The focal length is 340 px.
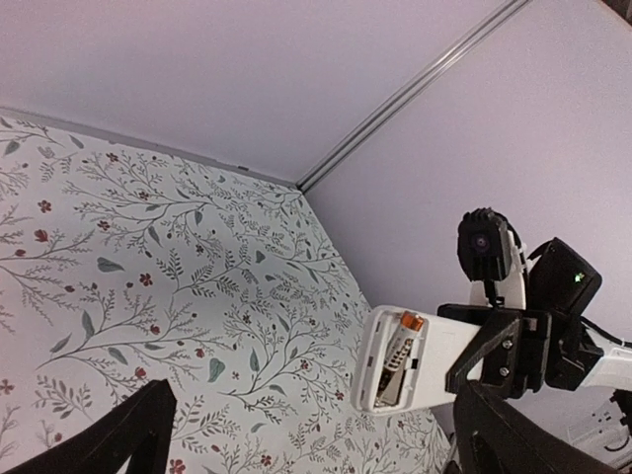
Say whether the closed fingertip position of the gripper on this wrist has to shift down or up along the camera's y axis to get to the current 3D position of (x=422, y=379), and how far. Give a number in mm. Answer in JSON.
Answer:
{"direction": "down", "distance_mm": 24}

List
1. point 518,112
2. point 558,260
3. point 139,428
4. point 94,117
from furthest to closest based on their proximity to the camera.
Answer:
point 518,112 > point 94,117 > point 558,260 > point 139,428

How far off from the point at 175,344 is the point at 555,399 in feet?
2.474

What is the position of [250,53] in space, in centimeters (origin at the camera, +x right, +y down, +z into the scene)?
(-9.9, -28.1, 47.6)

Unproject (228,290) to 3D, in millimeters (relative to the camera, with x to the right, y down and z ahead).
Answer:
(-111, 78, 432)

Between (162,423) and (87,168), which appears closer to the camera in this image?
(162,423)

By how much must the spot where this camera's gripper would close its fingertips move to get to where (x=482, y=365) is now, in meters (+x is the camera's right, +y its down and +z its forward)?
(0.123, 0.045, 0.119)

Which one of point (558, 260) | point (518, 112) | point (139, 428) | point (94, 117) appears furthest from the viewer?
point (518, 112)

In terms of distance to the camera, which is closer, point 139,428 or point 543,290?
point 139,428

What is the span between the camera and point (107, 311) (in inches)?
11.04

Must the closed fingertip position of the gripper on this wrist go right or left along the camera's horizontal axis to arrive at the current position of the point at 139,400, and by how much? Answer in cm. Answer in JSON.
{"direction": "left", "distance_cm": 4.8}

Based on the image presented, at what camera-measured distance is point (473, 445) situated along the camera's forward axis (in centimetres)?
7.9

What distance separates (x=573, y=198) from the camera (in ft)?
1.828

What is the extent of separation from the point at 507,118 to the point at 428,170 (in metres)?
0.225

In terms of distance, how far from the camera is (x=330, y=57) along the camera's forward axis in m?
0.566

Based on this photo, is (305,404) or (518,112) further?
(518,112)

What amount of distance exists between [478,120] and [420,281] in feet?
1.286

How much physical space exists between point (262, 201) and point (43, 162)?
1.353 feet

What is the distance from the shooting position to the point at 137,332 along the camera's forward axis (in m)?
0.294

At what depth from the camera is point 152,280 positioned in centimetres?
34.7

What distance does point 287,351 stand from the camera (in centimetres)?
44.2

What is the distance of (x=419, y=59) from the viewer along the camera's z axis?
0.688 metres

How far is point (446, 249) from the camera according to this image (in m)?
0.701

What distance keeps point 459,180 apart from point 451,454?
599 mm

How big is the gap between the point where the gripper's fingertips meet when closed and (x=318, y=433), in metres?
0.351

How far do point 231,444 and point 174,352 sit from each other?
11.2cm

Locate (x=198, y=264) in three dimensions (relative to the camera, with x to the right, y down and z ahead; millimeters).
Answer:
(-148, 42, 421)
